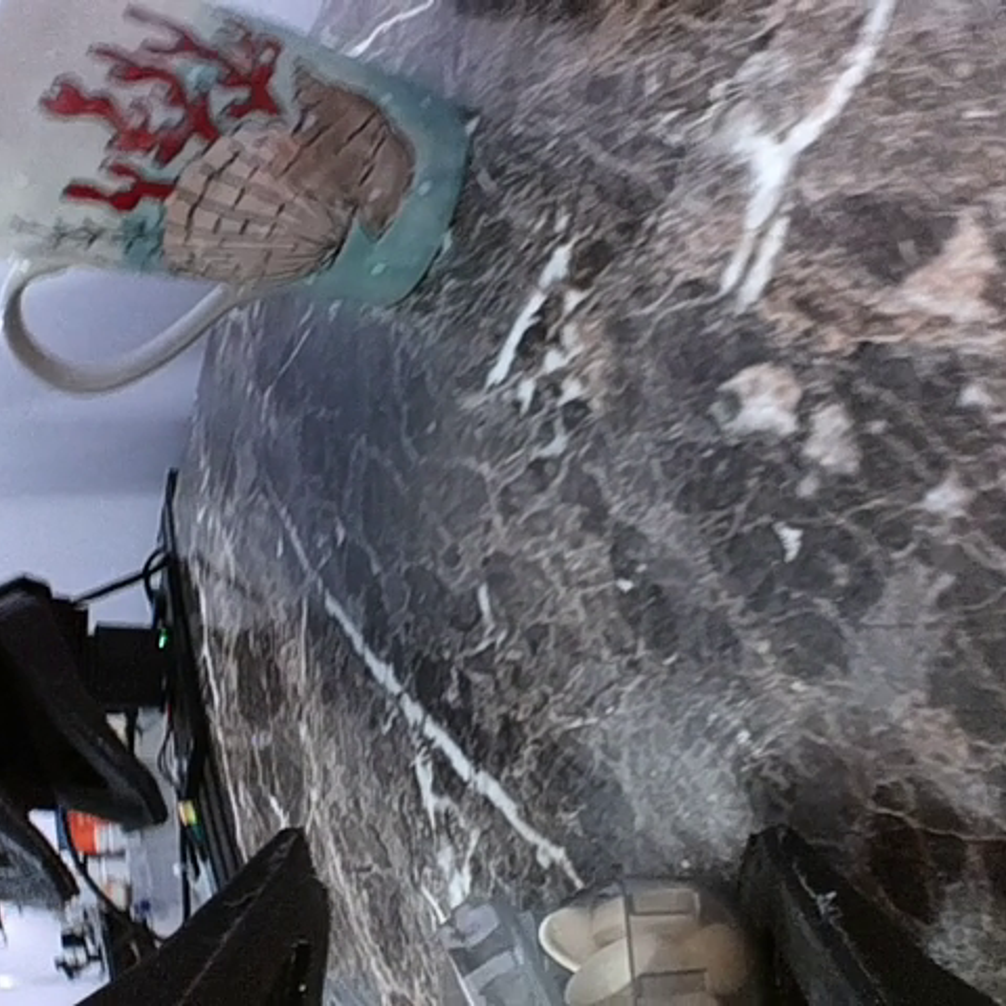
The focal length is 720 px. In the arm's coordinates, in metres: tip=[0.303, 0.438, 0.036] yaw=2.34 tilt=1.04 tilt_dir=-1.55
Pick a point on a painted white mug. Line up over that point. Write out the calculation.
Painted white mug: at (164, 137)
Going straight down, the gripper lands at: (672, 830)
Offset right in the picture ~ -0.071 m
Offset up in the picture ~ 0.147 m
Picture right, in the arm's axes = (cos(yaw), sin(yaw)) = (cos(2.34), sin(2.34)) = (-0.696, 0.718)
Picture up, in the arm's axes = (-sin(yaw), cos(yaw)) = (-0.718, -0.696)
Move = offset right * picture right + offset up * picture up = -0.071 * (-0.696, 0.718) + 0.147 * (-0.718, -0.696) = (-0.056, -0.153) m
Goal = tip + move = (0.303, 0.438) + (-0.056, -0.153) = (0.247, 0.285) m
Distance to move = sqrt((-0.056)**2 + (-0.153)**2) = 0.163 m
Already lined up (within 0.02 m)? 0.163 >= 0.02, so no
